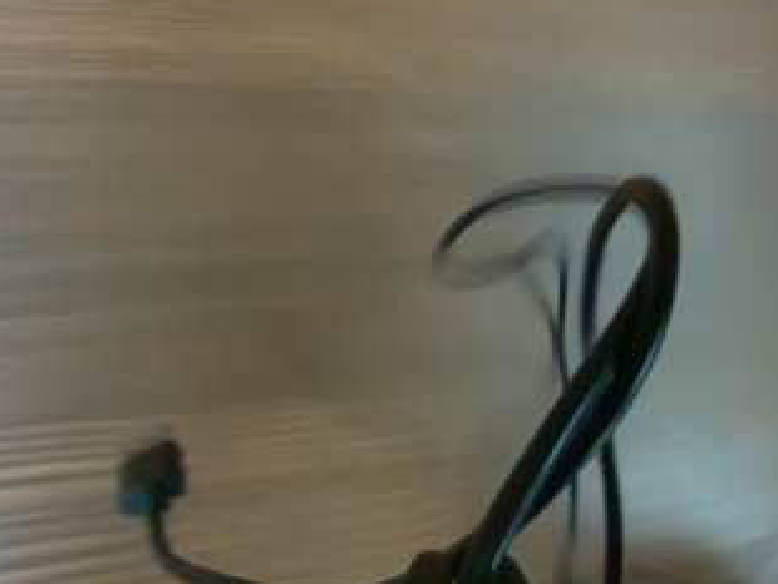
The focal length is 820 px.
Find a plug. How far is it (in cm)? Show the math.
Position in the image: (151, 467)
Endpoints: (151, 439), (151, 515)
Size in the image = 515 - 439 = 76 px
True size ≈ 3.0 cm
Distance = focal length · true size / size in the image = 820 · 3.0 / 76 = 32.4 cm
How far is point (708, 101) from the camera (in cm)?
37.9
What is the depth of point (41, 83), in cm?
26.7
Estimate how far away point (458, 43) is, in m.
0.323
